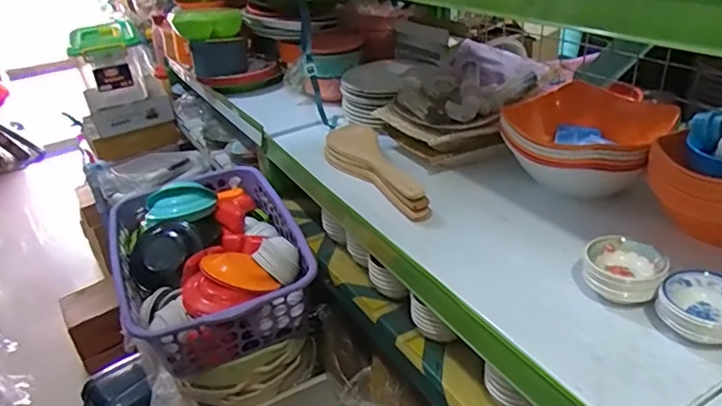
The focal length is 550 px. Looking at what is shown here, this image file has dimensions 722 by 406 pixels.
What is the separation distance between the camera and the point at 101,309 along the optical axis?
1844 millimetres

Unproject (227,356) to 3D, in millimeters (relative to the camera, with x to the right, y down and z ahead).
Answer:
(-222, 254, 917)

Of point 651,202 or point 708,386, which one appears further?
point 651,202

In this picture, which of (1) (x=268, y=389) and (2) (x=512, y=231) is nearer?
(2) (x=512, y=231)

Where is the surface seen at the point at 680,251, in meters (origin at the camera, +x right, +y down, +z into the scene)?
(0.440, 0.067, 0.761)

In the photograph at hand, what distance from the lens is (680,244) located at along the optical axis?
0.77 meters

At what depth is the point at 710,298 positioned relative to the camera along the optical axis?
1.941 ft

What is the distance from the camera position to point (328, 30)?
123.2cm

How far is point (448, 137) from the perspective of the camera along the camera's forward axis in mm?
903

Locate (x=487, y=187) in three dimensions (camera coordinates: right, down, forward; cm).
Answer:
(20.3, -2.4, 88.5)

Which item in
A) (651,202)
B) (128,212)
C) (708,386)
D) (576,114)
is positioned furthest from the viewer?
(128,212)

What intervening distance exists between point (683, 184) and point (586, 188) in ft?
0.47

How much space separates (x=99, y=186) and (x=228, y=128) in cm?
38.0

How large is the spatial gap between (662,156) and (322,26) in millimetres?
776

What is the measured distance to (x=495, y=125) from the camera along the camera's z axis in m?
0.89

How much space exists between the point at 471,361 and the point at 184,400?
1.873ft

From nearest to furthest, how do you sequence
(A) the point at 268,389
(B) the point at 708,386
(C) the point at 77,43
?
(B) the point at 708,386, (A) the point at 268,389, (C) the point at 77,43

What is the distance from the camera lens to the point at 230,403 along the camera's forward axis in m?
0.97

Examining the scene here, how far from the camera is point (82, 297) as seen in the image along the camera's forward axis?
1.89 metres

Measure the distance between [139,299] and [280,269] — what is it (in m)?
0.25

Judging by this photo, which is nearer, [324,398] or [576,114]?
[576,114]

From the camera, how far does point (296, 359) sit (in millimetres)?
1022

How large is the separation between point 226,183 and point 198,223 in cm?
13.6
